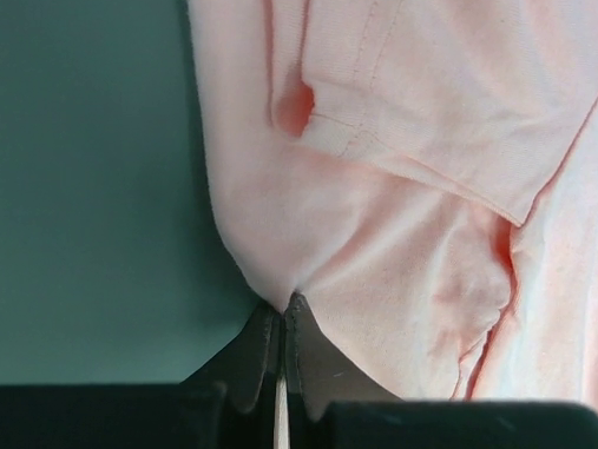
(1) Pixel (152, 76) is how far from the camera, in centimetres?
Solution: It's roughly 10.7 cm from the lens.
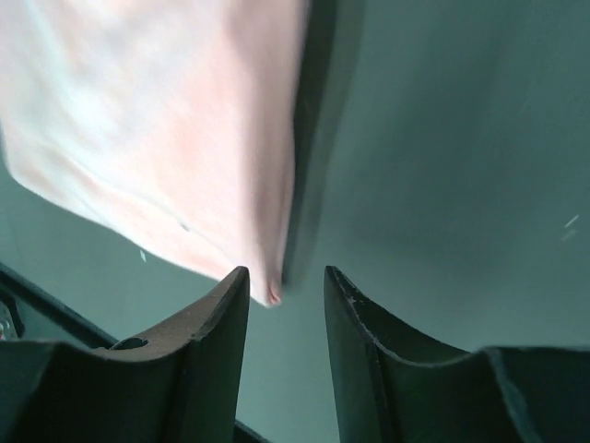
(2) Pixel (239, 194) is how far from the camera, in centimetres?
Solution: It's roughly 16.1 cm from the lens.
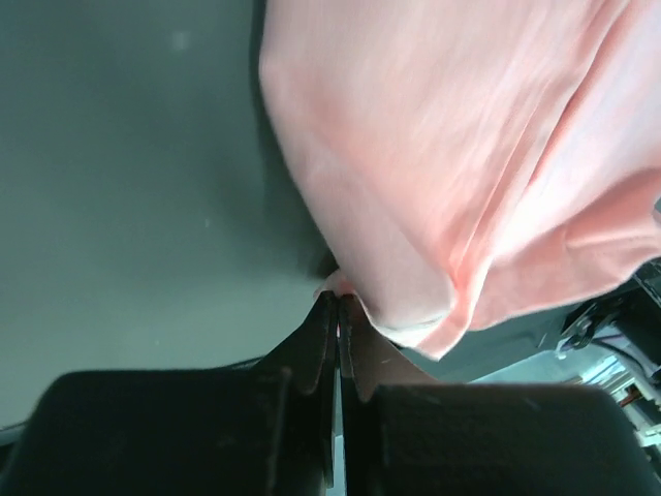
(3) Pixel (577, 103) is how far from the camera, in centimetres?
Solution: It's roughly 15.0 cm from the lens.
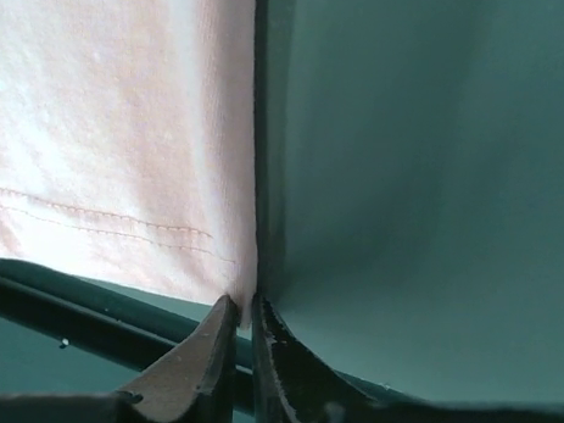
(4) Pixel (173, 33) is how far from the camera, in centimetres?
Solution: It's roughly 10.8 cm from the lens.
